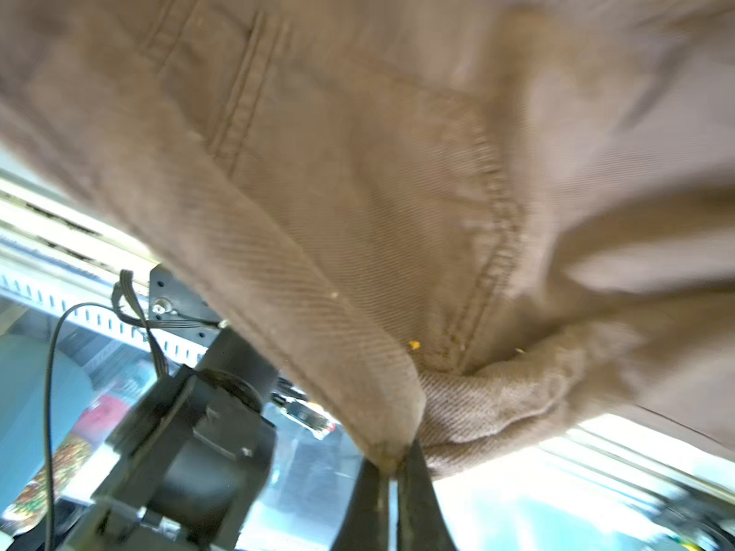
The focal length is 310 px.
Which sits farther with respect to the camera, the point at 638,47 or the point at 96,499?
the point at 96,499

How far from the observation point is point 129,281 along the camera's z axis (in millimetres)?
280

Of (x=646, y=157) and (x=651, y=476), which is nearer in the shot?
(x=646, y=157)

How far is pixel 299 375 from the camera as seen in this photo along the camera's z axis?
0.317ft

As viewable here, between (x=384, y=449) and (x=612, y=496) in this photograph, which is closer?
(x=384, y=449)

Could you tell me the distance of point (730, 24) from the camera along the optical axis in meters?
0.124

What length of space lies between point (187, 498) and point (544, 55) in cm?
27.7

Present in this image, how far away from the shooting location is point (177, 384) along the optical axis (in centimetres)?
20.5

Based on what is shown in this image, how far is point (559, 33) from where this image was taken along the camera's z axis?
0.138m

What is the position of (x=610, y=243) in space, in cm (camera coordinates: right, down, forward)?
(14.4, -1.8, 17.3)

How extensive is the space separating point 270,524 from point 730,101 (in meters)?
0.320

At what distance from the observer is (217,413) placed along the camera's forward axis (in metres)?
0.205

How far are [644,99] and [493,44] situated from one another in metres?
0.079

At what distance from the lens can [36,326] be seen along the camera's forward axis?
32.9 centimetres

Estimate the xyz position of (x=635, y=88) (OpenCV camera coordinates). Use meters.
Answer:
(0.131, -0.086, 0.140)

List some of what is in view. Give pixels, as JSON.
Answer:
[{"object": "pants", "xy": [372, 191]}]

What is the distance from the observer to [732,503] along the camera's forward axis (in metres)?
0.293

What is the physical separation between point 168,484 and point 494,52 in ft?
0.899
